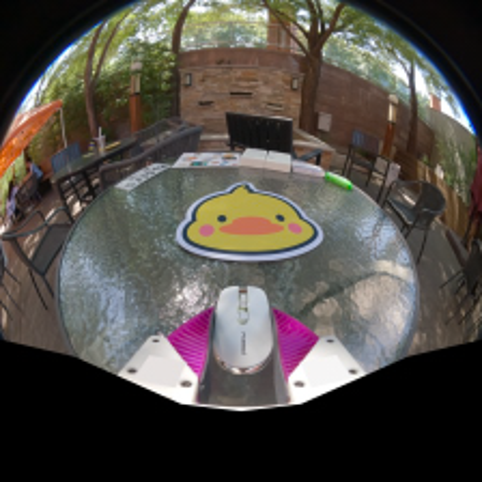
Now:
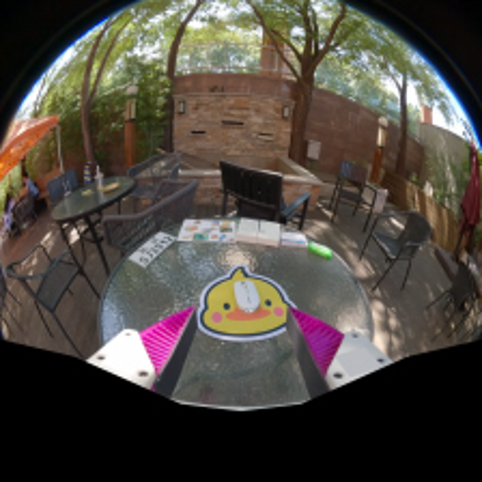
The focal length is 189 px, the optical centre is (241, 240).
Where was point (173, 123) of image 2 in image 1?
[179, 96]
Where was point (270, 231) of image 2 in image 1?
[279, 158]
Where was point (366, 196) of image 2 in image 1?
[379, 167]
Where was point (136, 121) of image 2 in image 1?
[141, 95]
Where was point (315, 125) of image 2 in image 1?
[325, 98]
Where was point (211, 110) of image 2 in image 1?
[219, 82]
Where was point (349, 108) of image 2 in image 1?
[359, 85]
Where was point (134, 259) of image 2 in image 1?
[120, 186]
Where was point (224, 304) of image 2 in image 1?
[219, 216]
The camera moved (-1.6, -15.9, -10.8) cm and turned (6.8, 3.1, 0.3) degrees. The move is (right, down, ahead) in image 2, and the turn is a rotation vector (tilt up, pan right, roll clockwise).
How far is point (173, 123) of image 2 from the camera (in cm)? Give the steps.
In image 1: (179, 96)
Lens distortion: too large to triangulate
Depth by eye ≈ 334.9 cm
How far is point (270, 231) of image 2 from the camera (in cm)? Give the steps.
In image 1: (279, 158)
Lens distortion: too large to triangulate
Depth by eye ≈ 68.9 cm
